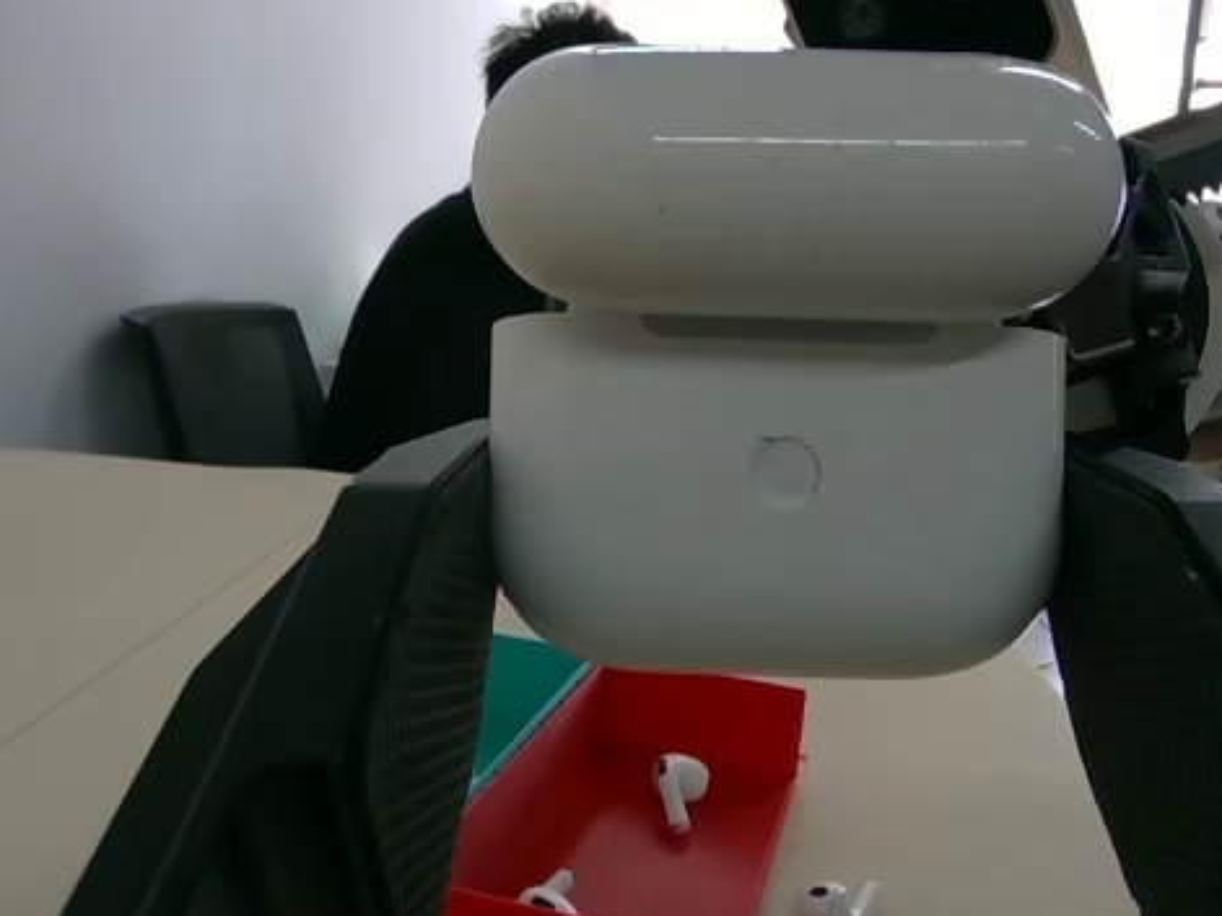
From the image, the width of the small glossy white rounded-rectangle case at x=779, y=478 is estimated at 2.0 in.
Weighing the red open tray at x=647, y=808 against the small glossy white rounded-rectangle case at x=779, y=478 for camera distance, the nearer is the small glossy white rounded-rectangle case.
